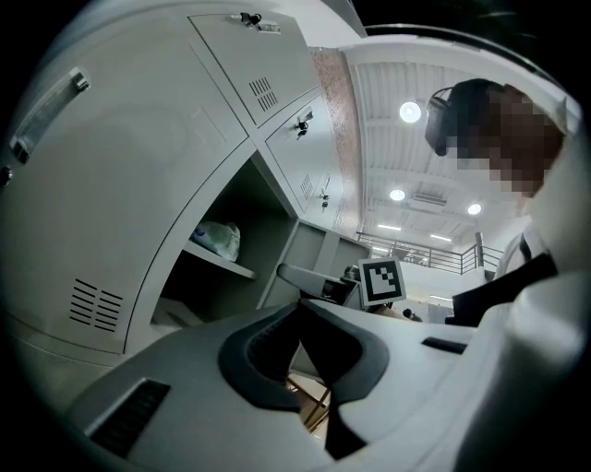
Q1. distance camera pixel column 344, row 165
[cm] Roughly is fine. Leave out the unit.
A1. 219

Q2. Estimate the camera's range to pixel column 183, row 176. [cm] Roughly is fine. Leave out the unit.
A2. 15

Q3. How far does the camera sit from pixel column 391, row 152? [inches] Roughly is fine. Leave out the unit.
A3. 120

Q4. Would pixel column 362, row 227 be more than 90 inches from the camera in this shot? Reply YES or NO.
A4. YES

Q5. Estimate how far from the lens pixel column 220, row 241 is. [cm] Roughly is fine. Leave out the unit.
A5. 34

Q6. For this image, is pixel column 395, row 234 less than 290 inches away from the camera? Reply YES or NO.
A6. YES

